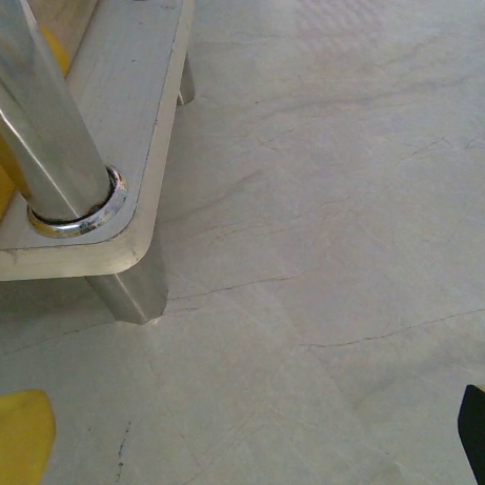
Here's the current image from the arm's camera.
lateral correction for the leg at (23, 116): Left: 5 cm
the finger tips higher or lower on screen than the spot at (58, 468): Higher
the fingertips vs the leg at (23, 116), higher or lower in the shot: Lower
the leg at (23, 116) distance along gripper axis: 3 cm
